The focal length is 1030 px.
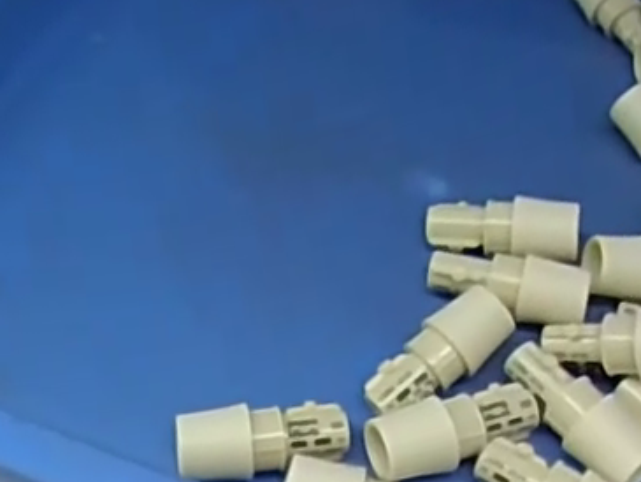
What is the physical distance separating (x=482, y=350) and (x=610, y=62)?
0.552ft

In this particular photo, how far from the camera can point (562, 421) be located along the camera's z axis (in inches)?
12.72

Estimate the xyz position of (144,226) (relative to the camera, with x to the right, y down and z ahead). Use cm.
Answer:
(-6.8, -0.6, 40.0)

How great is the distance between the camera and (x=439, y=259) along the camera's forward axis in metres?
0.358

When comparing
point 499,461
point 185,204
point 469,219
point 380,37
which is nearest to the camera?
point 499,461

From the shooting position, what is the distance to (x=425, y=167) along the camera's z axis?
409 millimetres

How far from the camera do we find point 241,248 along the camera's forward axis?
39.9 centimetres

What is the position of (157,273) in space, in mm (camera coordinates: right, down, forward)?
(-62, 12, 392)

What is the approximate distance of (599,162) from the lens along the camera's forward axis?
1.324 ft

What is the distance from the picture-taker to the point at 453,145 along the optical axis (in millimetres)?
414

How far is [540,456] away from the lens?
316 millimetres

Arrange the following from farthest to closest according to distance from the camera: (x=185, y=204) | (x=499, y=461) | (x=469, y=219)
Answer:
(x=185, y=204), (x=469, y=219), (x=499, y=461)

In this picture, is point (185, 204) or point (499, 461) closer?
point (499, 461)

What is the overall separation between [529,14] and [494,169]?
95 millimetres

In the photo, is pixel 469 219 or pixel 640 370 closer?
pixel 640 370

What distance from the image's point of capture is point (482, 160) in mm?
408

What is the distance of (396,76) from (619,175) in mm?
103

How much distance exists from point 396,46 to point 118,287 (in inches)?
6.42

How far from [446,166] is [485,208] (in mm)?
45

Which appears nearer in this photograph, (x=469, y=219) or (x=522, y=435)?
(x=522, y=435)

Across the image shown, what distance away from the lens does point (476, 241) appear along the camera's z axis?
36.6cm

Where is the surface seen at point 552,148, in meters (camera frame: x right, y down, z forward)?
(0.092, -0.037, 0.410)

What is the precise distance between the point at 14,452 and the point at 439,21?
0.266 metres
